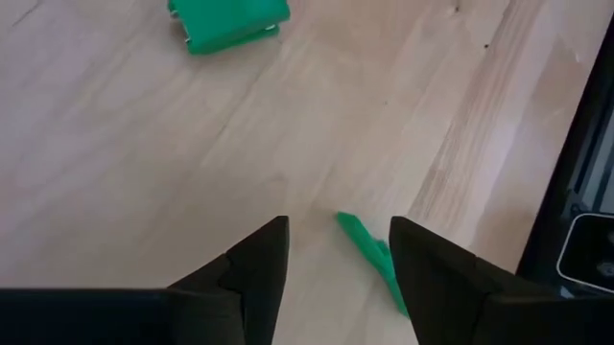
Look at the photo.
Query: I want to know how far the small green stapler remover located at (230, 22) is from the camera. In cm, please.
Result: 10.5 cm
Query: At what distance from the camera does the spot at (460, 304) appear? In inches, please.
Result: 2.5 in
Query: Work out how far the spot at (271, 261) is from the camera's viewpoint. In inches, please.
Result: 3.1 in
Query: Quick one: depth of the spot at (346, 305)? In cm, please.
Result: 14.1 cm
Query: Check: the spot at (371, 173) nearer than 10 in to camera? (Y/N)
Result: Y
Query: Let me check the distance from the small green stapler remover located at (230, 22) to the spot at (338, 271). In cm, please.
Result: 10.9 cm
